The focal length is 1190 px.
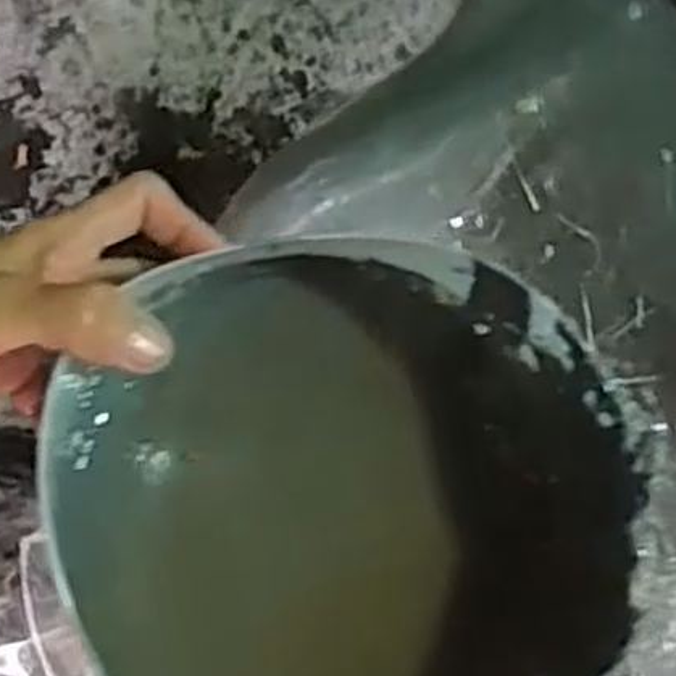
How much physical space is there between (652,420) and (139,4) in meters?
1.392

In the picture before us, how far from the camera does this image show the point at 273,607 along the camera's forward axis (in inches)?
17.62

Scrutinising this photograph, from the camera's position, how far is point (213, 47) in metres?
1.590

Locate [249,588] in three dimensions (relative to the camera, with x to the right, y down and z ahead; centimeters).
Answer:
(-3.3, 9.1, 45.0)

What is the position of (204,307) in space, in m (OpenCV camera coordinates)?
(-0.050, -0.012, 0.443)

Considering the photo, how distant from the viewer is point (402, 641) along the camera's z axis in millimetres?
434

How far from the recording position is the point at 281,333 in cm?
44.2

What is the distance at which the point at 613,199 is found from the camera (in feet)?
1.666

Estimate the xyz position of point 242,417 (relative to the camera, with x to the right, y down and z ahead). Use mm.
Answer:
(-36, 29, 452)

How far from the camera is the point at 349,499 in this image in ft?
1.467

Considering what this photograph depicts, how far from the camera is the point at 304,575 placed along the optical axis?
0.447 meters

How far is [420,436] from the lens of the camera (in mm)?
439

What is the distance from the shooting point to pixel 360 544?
445mm
